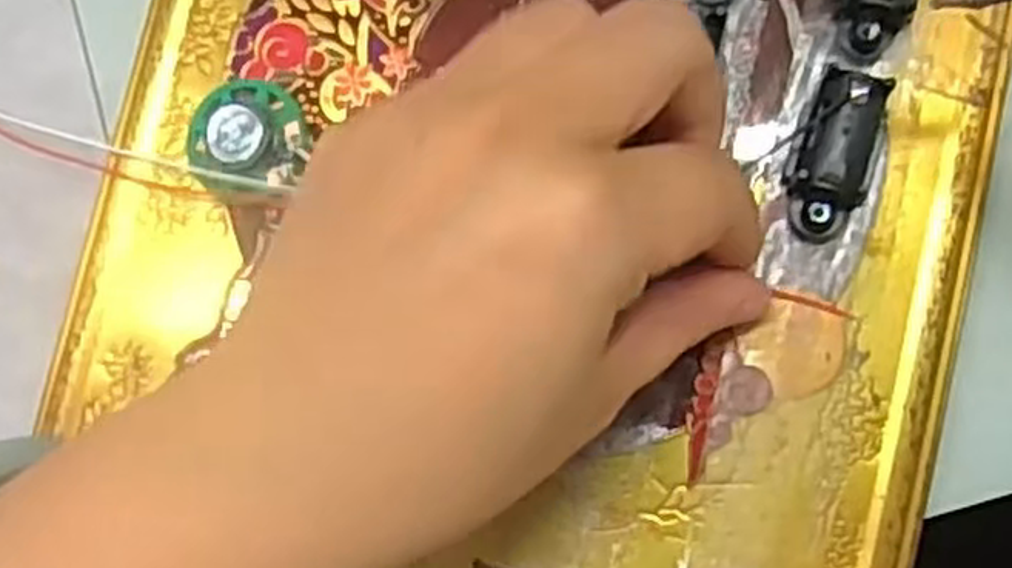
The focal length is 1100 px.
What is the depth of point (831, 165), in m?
0.226
